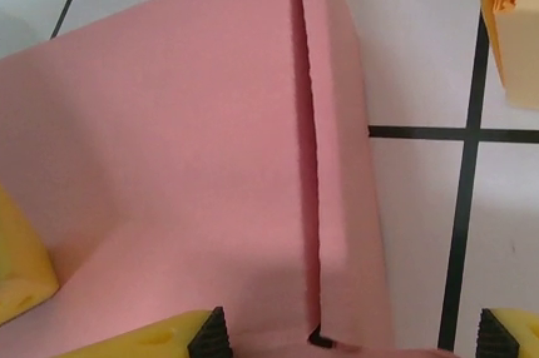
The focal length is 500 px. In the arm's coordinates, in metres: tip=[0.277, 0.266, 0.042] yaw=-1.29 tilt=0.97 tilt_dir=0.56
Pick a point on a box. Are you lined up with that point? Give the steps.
Box: pixel (313, 164)
Going straight down, the gripper lands at: (352, 337)
Error right in the picture ≈ -0.006 m
Error up in the picture ≈ 0.035 m
Picture right, in the arm's axes = (cos(yaw), sin(yaw)) = (cos(-1.29), sin(-1.29)) = (0.277, -0.961)
Picture up, in the arm's axes = (-sin(yaw), cos(yaw)) = (0.961, 0.277)
Move = error right × picture right + error up × picture up = -0.006 × (0.277, -0.961) + 0.035 × (0.961, 0.277) = (0.032, 0.015) m
Goal = tip + move = (0.277, 0.266) + (0.032, 0.015) = (0.309, 0.281) m
Distance to move = √(0.032² + 0.015²) = 0.035 m
Lined up (within 0.02 m)? 0.035 ≥ 0.02, so no
